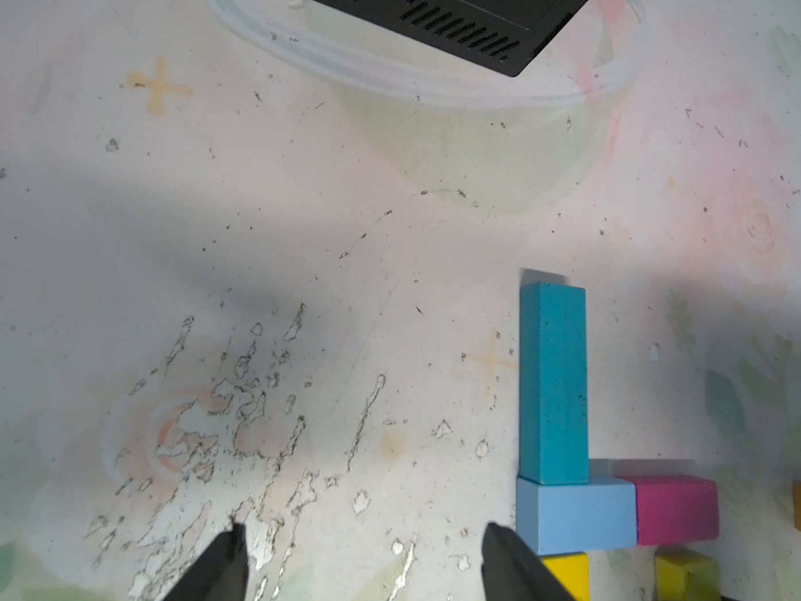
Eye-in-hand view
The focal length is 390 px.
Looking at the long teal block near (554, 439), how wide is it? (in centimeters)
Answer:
about 3.1 cm
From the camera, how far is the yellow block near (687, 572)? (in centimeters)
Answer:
about 19.3 cm
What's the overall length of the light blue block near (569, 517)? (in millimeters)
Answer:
about 60 mm
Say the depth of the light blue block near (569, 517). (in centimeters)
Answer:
about 17.5 cm
